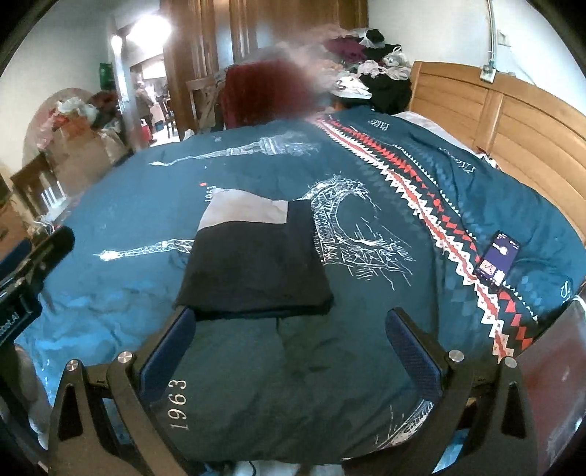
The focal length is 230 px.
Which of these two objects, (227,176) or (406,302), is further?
(227,176)

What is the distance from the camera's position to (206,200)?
601 mm

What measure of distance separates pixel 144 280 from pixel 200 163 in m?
0.575

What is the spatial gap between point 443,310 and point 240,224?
1.397ft

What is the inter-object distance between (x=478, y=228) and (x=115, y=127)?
2.659 m

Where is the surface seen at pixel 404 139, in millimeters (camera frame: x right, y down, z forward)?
(441, -398, 747)

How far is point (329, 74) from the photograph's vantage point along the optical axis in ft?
4.112

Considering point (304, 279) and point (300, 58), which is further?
point (300, 58)

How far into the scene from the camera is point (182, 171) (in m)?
0.765

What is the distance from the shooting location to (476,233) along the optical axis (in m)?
0.406

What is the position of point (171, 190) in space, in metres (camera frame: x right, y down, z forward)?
(-0.399, -0.165, 0.660)

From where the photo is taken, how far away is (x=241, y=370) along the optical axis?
0.272 metres

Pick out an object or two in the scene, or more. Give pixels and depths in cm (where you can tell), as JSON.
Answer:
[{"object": "phone", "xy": [498, 258]}, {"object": "bedspread", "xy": [366, 176], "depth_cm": 61.4}, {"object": "wooden headboard", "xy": [505, 121]}]

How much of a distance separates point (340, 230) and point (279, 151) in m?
0.504

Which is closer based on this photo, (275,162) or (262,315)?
(262,315)

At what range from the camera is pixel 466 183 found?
18.38 inches

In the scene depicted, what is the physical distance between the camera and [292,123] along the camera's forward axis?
1.147 metres

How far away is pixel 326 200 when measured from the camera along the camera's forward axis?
1.813 ft
